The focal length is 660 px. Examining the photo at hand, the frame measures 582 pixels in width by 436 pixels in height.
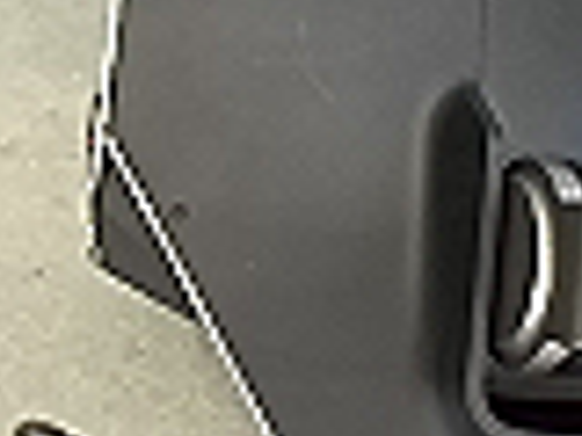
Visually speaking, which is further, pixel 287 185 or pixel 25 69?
pixel 25 69

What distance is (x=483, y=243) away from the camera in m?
0.366

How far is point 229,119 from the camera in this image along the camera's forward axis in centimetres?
40.7

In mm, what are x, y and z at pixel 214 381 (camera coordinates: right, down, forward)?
(-76, 169, 702)

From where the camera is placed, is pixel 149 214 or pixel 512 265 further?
pixel 149 214

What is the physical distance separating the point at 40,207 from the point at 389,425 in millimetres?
458

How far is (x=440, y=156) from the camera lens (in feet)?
1.345

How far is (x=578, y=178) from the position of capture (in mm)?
340

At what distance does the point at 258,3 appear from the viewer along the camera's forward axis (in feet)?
1.370

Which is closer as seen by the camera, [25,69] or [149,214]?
[149,214]

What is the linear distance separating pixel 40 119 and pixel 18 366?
0.813 feet

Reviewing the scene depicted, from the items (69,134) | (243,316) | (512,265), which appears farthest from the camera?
(69,134)

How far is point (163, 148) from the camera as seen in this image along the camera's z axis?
40.2 centimetres

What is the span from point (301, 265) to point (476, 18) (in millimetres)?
201

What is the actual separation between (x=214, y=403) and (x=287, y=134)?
395 millimetres

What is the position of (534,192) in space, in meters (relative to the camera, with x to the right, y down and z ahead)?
(0.132, -0.014, 0.343)

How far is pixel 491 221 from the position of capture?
1.198 feet

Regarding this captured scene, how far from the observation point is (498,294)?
36.2cm

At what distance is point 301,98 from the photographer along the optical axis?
0.411 meters

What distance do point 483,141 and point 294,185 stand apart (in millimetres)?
117

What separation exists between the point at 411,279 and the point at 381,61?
0.458 feet

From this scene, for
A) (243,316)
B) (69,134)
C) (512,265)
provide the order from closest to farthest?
1. (512,265)
2. (243,316)
3. (69,134)

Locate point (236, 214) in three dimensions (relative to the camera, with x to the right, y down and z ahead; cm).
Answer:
(-3.0, -0.2, 39.9)
